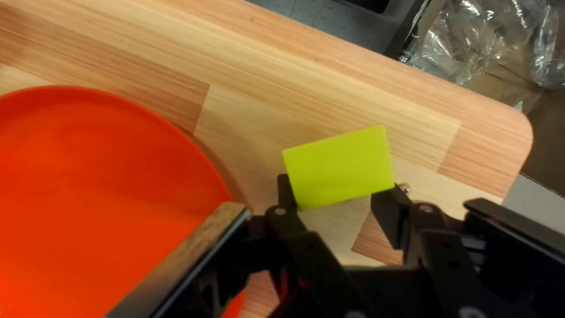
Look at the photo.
What distance is the spot at (362, 160) from the camera at (millimeters)? Answer in a sentence.
The range from the camera to the spot at (362, 160) is 143 millimeters.

How far is the table located at (247, 111) away from the yellow block located at (339, 167) (millimeters)? Answer in a sentence.
The distance of the table located at (247, 111) from the yellow block located at (339, 167) is about 69 millimeters.

At what distance from the camera does the spot at (510, 228) appear (millimeters)? Answer in a sentence.
The spot at (510, 228) lies at roughly 112 millimeters from the camera.

Is the yellow block located at (339, 167) located more distant from the camera compared to the table located at (247, 111)? True or false?
False.

